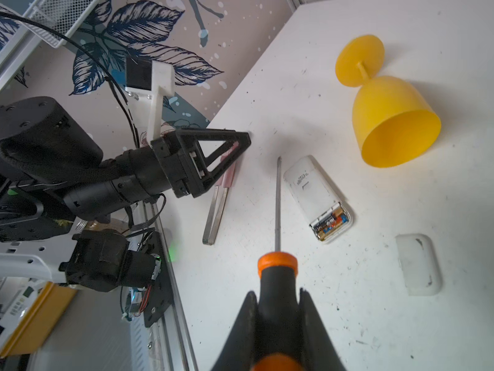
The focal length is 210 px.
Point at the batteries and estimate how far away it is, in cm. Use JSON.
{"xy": [331, 223], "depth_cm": 26.9}
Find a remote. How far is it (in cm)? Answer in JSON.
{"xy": [316, 192], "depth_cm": 29.7}
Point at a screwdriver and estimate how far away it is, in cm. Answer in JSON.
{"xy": [277, 261], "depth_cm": 9.0}
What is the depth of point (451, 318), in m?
0.184
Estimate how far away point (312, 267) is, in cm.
27.1
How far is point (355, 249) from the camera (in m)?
0.252
